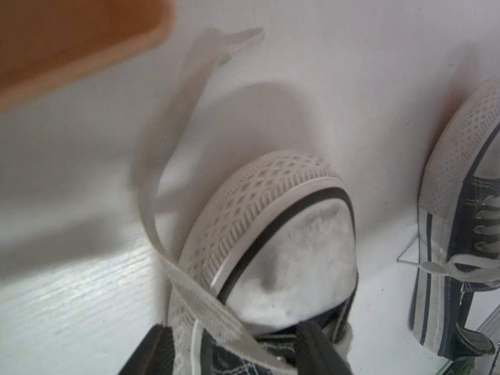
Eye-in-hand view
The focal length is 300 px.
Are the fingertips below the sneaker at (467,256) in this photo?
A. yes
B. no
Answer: A.
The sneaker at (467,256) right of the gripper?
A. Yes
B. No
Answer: A.
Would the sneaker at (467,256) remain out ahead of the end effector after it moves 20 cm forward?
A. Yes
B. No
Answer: B.
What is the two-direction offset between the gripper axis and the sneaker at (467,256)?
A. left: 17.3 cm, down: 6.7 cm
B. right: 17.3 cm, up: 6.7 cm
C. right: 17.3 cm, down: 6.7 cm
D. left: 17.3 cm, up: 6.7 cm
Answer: C.
